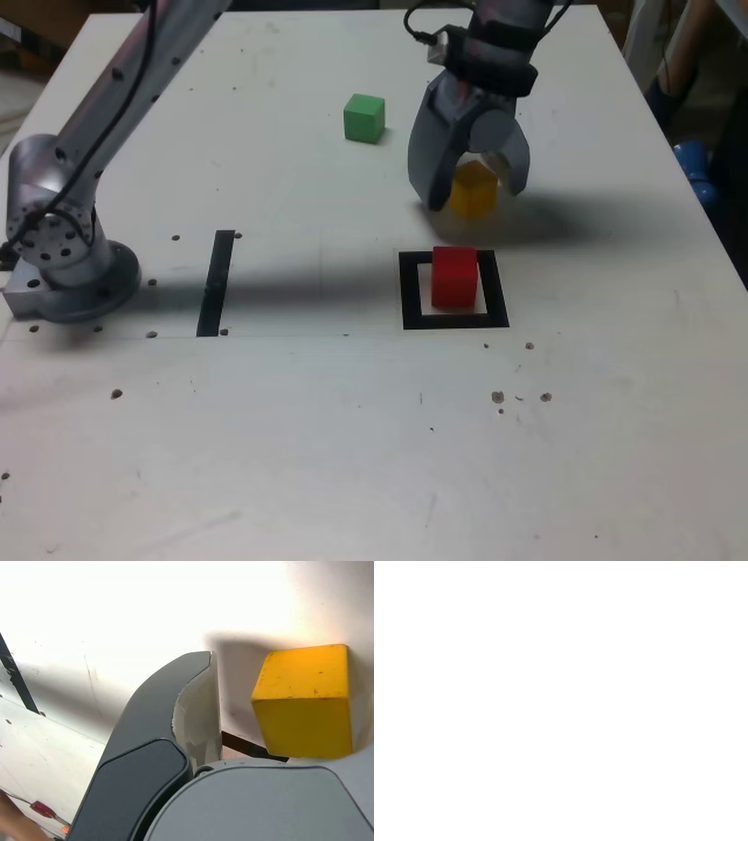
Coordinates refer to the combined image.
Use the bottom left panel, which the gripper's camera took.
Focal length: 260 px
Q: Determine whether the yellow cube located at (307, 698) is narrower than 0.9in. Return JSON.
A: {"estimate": false}
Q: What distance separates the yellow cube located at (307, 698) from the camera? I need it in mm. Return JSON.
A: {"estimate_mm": 105}
